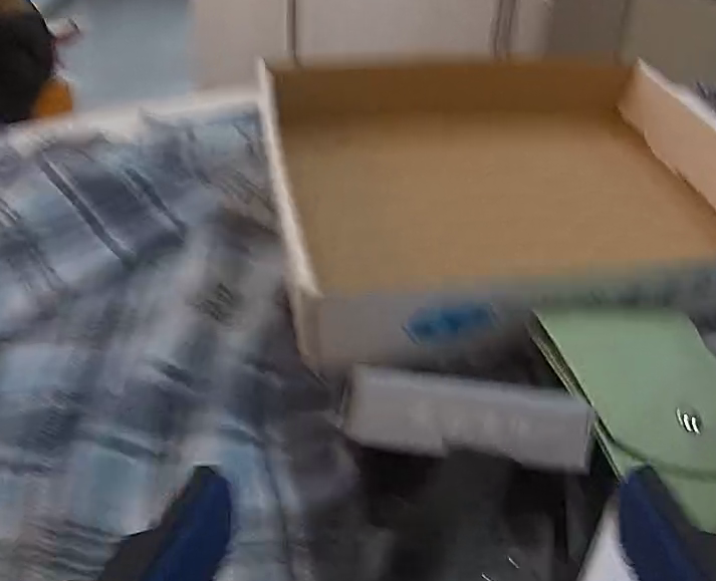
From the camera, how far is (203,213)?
0.285 m

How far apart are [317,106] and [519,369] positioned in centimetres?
19.2

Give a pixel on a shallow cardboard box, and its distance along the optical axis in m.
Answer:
[507,196], 0.303 m

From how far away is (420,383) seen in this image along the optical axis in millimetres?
161

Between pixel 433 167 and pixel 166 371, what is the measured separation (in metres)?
0.178

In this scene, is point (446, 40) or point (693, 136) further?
point (446, 40)

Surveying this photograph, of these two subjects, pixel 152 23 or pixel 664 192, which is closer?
pixel 664 192

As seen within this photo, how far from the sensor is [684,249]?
27.8 cm

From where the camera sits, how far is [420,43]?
1550 mm

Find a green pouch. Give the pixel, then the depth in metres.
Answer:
[668,416], 0.173 metres

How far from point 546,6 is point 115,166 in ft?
4.995

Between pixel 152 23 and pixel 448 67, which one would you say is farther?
pixel 152 23

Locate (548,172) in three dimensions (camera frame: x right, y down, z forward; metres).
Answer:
(0.103, -0.066, 0.322)

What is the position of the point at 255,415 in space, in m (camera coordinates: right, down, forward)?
(-0.035, 0.041, 0.202)

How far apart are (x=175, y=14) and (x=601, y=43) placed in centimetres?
248.0

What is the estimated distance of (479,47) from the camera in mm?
1564

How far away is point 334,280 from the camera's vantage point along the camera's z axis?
0.824 ft

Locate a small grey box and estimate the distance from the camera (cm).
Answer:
[467,421], 15.7 cm

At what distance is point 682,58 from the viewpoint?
43.72 inches

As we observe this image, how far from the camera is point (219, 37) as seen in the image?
1.502 meters
